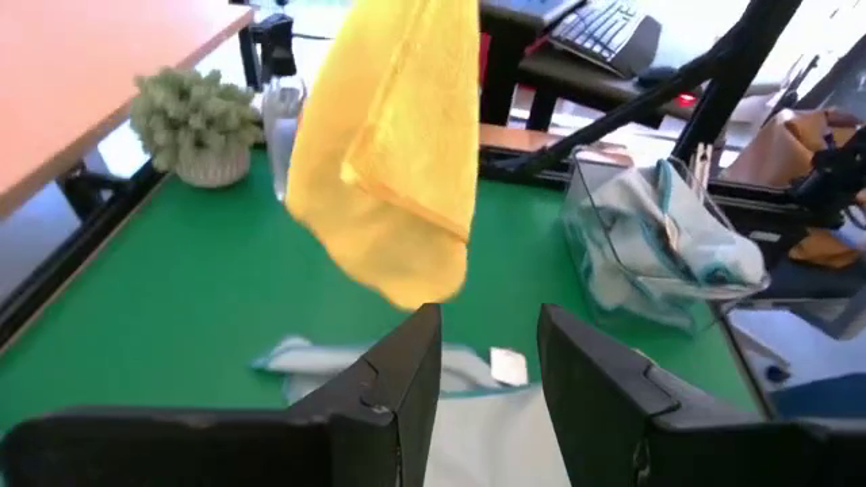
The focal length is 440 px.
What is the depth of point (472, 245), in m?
0.562
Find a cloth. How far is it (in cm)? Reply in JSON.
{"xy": [669, 261], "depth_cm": 43.6}
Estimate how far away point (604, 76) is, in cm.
85.6
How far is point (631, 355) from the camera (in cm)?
7.4
